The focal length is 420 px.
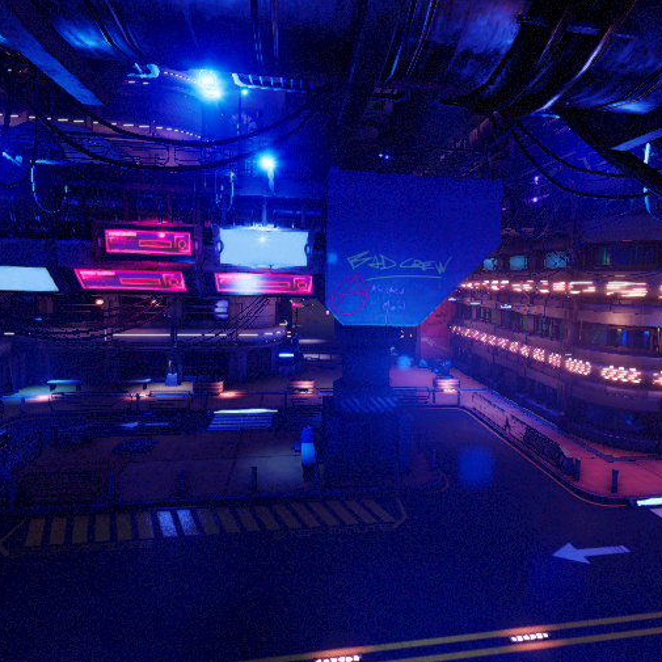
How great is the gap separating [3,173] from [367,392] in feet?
54.1

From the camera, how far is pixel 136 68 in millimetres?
6616

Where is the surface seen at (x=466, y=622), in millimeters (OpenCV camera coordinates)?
(3809, 8008, 11941)

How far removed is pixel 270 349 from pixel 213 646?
29.5 metres

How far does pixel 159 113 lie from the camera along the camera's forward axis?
36912mm

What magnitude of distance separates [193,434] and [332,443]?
9.78 metres

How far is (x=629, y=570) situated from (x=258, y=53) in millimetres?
18132

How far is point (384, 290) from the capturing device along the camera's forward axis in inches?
661

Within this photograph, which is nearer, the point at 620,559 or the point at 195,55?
the point at 195,55

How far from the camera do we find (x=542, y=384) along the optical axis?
2912 centimetres

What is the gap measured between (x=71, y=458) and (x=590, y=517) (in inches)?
944

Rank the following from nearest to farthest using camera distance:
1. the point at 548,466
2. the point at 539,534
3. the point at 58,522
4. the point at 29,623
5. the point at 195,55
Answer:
the point at 195,55 < the point at 29,623 < the point at 539,534 < the point at 58,522 < the point at 548,466

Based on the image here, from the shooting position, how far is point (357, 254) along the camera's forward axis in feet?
54.2

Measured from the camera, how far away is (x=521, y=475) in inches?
807

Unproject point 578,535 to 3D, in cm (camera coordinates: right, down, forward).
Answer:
(940, 765, 1566)

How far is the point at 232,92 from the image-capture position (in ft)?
147

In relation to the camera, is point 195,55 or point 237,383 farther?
point 237,383

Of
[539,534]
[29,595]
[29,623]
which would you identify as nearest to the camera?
[29,623]

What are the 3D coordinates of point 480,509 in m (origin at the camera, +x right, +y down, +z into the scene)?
(6.30, 7.34, 17.53)

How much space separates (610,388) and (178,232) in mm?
23945

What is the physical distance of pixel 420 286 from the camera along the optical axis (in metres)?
16.9

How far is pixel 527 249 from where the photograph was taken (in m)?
29.6

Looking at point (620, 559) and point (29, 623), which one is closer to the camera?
point (29, 623)
